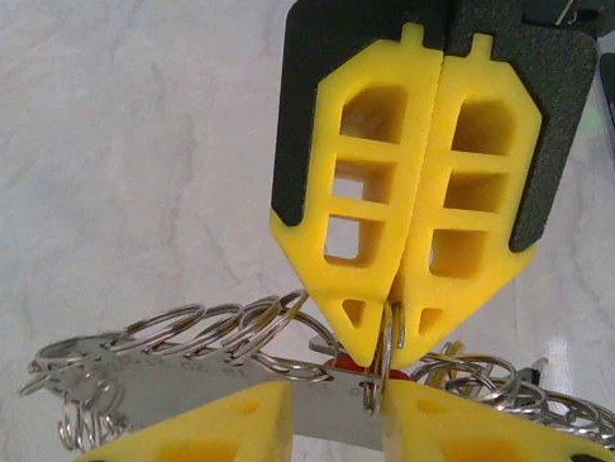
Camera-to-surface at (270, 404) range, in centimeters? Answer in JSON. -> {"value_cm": 8.0}
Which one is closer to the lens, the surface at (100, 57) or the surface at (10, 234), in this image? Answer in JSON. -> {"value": "surface at (10, 234)"}
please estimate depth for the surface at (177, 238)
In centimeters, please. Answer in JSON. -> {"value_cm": 40.0}
